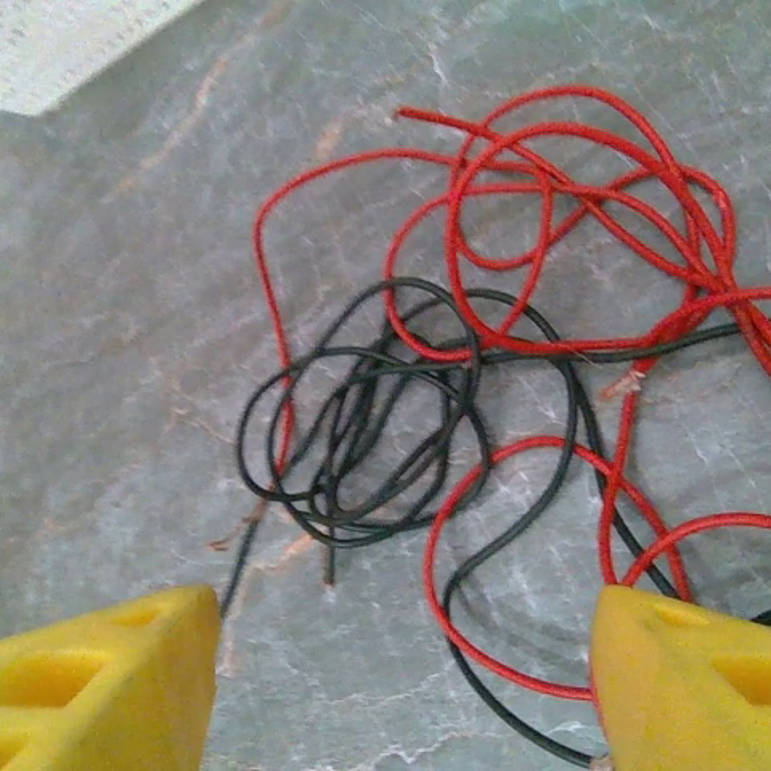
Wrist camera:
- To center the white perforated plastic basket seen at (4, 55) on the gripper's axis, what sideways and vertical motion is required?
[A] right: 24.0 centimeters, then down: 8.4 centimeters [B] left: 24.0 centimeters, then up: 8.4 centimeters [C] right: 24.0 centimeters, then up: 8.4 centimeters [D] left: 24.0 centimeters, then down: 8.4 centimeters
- [B] left: 24.0 centimeters, then up: 8.4 centimeters
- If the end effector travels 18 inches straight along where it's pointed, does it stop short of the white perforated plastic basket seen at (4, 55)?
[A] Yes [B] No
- [B] No
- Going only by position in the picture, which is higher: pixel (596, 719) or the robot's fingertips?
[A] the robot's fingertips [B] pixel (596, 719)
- [A] the robot's fingertips
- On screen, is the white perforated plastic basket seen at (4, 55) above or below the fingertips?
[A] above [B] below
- [A] above
